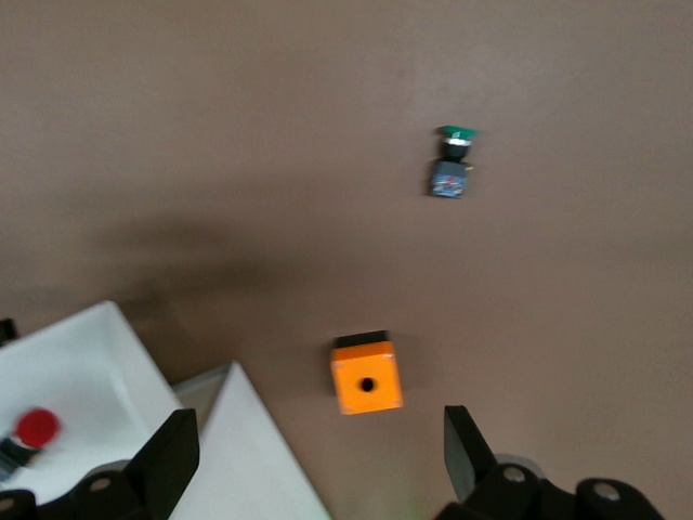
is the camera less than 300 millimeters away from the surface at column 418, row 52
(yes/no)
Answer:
no
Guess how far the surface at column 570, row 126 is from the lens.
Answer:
approximately 484 millimeters
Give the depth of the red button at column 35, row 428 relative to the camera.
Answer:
approximately 410 millimeters
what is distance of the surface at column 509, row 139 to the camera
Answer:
approximately 489 millimeters
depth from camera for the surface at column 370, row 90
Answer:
approximately 474 millimeters
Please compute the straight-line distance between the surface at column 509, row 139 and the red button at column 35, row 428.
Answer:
approximately 591 millimeters
